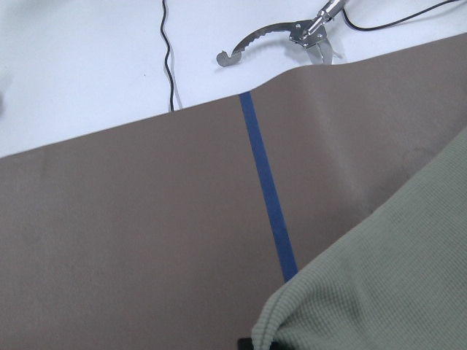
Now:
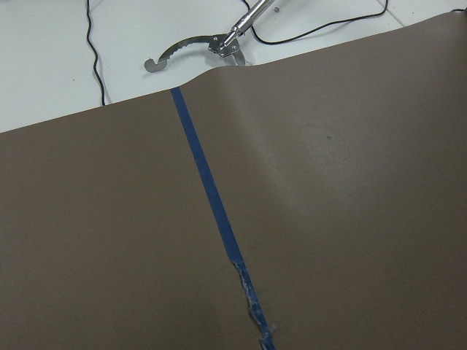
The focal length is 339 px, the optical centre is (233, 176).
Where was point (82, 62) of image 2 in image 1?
[154, 55]
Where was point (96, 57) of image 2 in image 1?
[168, 49]
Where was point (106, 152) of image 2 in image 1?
[162, 168]
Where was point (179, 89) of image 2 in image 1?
[249, 94]
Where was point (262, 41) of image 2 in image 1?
[355, 26]
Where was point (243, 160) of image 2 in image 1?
[321, 191]
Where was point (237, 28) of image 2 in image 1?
[325, 12]
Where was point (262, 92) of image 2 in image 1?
[352, 100]
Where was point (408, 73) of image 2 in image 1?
out of view
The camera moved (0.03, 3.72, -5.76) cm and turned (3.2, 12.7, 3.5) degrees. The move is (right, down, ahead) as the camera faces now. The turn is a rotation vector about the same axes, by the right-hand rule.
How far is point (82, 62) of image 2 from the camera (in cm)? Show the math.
In image 1: (154, 55)
Lens distortion: small
With the camera's turn undone = (154, 55) rotated by (-3.2, -12.7, -3.5) degrees = (64, 75)
Disparity in x = 64 - 82 = -18 px
Pixels from centre = 64 - 233 = -169 px
Depth = (focal length · move right - pixels from centre · move ahead) / disparity = (339 · 0.03 - (-169) · (-5.76)) / (-18) = (10.17 - 973.44) / (-18) = -963.27 / (-18) = 53.5 cm
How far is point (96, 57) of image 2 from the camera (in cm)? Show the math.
In image 1: (168, 49)
Lens distortion: small
With the camera's turn undone = (168, 49) rotated by (-3.2, -12.7, -3.5) degrees = (80, 69)
Disparity in x = 80 - 96 = -16 px
Pixels from centre = 80 - 233 = -153 px
Depth = (focal length · move right - pixels from centre · move ahead) / disparity = (339 · 0.03 - (-153) · (-5.76)) / (-16) = (10.17 - 881.28) / (-16) = -871.11 / (-16) = 54.4 cm
